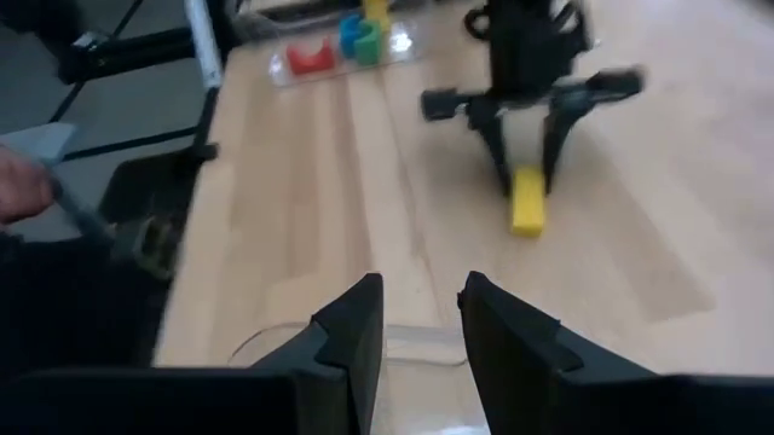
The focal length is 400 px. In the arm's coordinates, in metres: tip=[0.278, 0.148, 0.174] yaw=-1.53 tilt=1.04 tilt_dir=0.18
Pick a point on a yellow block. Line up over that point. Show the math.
Yellow block: pixel (527, 204)
Going straight down, the gripper lands at: (474, 421)
Gap right in the image ≈ 0.067 m
Gap up in the image ≈ 0.163 m
Image right, in the arm's axes = (cos(yaw), sin(yaw)) = (cos(-1.53), sin(-1.53)) = (0.041, -0.999)
Image up, in the arm's axes = (-sin(yaw), cos(yaw)) = (0.999, 0.041)
Move = gap right · image right + gap up · image up = 0.067 · (0.041, -0.999) + 0.163 · (0.999, 0.041) = (0.166, -0.060) m
Goal = tip + move = (0.278, 0.148) + (0.166, -0.060) = (0.444, 0.088) m
Distance to move = √(0.166² + (-0.060)²) = 0.177 m
Lined up before moving (within 0.02 m)? 0.177 ≥ 0.02, so no
